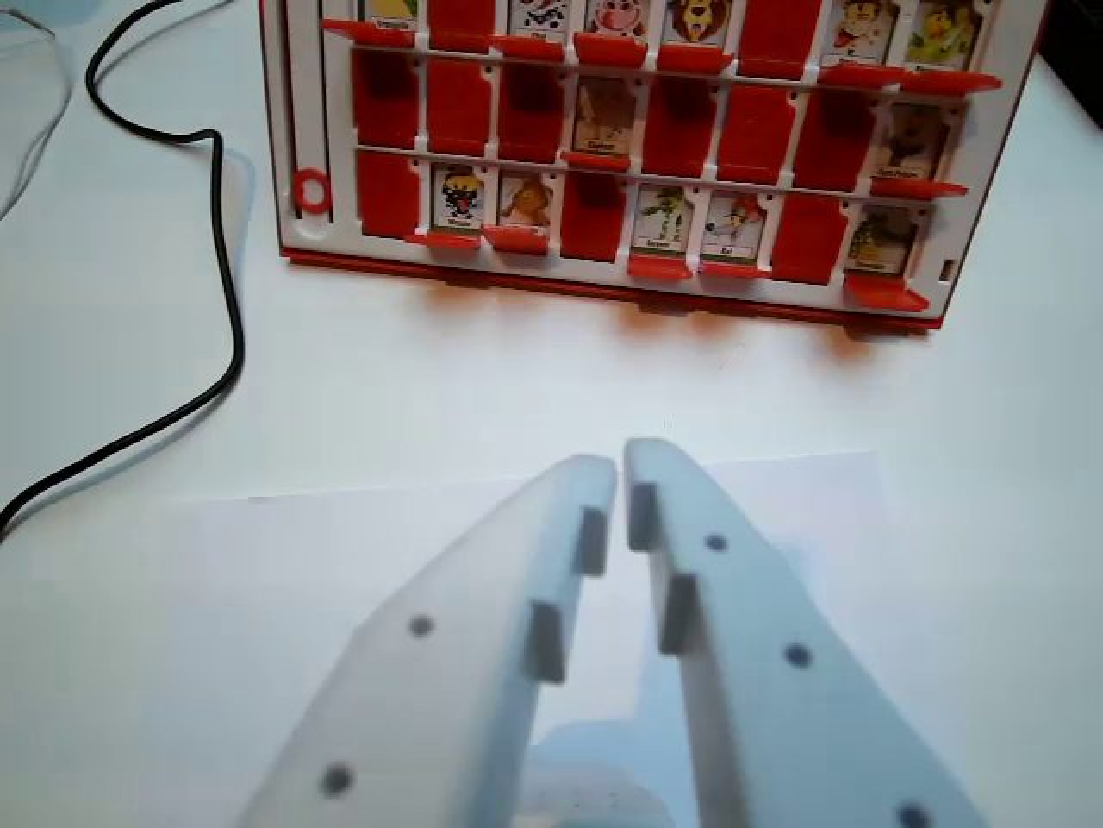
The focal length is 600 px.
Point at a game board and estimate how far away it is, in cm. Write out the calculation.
Location: (629, 285)
Endpoints: (273, 165), (997, 165)
Size in pixels = 997 − 273 = 724 px
Physical size ≈ 30.9 cm
Depth = focal length × physical size / size in pixels = 600 × 30.9 / 724 = 25.6 cm
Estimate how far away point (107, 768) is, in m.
0.208
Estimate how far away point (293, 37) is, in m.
0.253
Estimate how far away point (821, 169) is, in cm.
24.9
